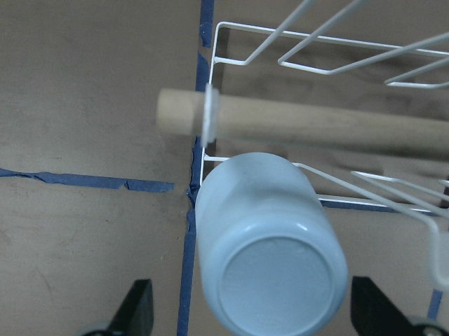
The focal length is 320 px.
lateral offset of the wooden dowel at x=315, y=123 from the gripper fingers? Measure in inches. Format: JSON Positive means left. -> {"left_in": -0.6}
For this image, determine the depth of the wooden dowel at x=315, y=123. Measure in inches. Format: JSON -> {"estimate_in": 3.8}
